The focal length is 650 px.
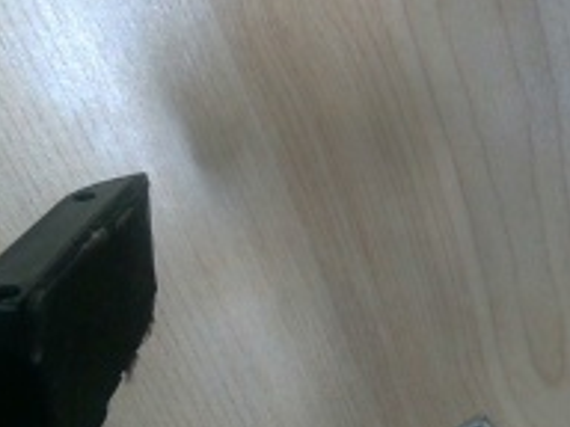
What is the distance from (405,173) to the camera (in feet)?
0.449

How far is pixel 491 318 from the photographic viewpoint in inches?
5.88

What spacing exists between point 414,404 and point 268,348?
1.53 inches

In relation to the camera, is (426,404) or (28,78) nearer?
(28,78)

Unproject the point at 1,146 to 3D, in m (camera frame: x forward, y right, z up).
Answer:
(0.135, -0.058, 0.014)

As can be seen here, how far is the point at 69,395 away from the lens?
76mm

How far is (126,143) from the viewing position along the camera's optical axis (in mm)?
135

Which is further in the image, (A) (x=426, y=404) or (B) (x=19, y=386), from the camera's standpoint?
(A) (x=426, y=404)

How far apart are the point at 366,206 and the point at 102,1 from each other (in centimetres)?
6.7

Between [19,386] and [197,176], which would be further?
[197,176]

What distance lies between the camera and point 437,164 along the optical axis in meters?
0.136

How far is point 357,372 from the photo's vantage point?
6.08 inches

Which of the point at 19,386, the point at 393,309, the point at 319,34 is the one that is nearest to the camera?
the point at 19,386

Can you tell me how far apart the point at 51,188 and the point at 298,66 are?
57 millimetres

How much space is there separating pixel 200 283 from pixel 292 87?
0.158 feet

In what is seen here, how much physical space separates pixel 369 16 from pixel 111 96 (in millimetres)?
54

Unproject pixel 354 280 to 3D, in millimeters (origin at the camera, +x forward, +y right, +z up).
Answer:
(146, 16, -15)

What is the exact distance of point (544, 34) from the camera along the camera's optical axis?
0.126m

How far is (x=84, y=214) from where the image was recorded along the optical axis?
0.087m

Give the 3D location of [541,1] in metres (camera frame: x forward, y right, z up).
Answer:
(0.124, 0.051, 0.042)

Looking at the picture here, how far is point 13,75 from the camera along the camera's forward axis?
0.130 metres

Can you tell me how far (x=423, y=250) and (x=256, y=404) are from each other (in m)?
0.055

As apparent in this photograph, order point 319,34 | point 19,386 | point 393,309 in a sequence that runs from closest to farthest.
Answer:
1. point 19,386
2. point 319,34
3. point 393,309
